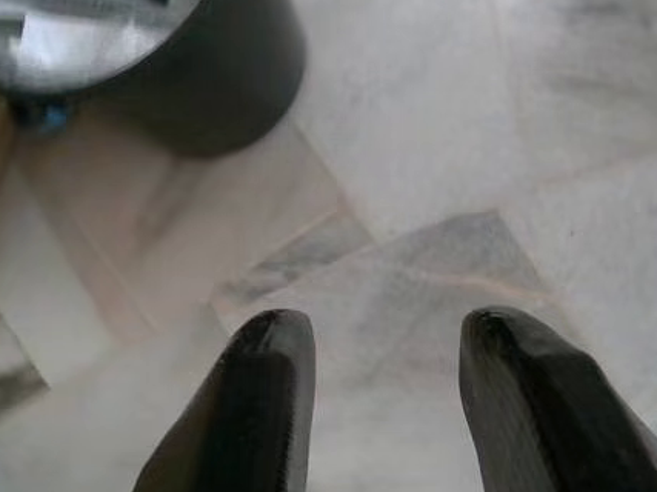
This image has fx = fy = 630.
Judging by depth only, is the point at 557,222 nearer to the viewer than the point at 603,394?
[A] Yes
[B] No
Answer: B
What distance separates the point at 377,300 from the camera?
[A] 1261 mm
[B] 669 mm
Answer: B
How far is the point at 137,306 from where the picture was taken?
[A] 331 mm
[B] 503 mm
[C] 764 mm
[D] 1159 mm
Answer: C
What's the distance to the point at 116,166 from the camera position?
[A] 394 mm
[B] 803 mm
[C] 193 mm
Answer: B
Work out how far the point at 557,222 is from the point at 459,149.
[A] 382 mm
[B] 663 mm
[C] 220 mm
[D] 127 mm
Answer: D
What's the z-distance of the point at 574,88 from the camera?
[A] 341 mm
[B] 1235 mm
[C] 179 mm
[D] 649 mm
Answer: D
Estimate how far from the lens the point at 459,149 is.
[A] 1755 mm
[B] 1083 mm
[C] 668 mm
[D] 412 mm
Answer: C
